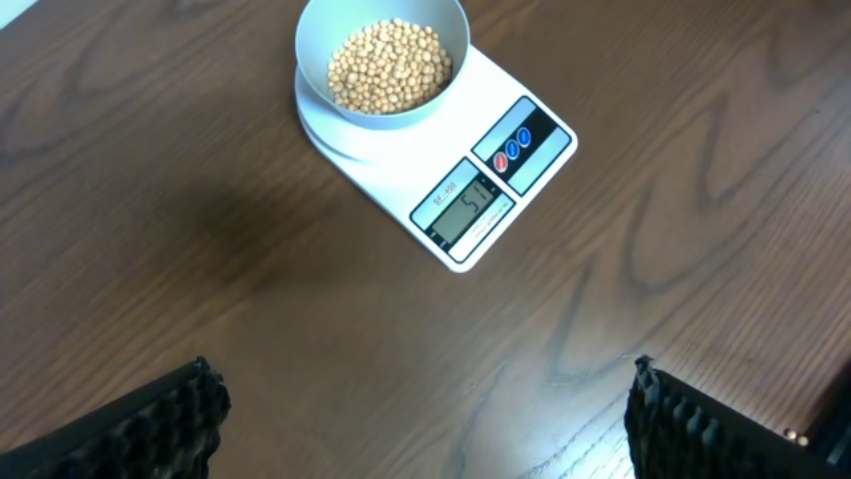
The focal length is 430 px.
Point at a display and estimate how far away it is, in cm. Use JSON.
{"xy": [474, 200], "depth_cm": 34.0}
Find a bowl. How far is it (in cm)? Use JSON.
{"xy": [335, 21], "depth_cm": 32.3}
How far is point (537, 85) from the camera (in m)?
0.38
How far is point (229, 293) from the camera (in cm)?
34.2
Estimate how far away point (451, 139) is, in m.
0.34
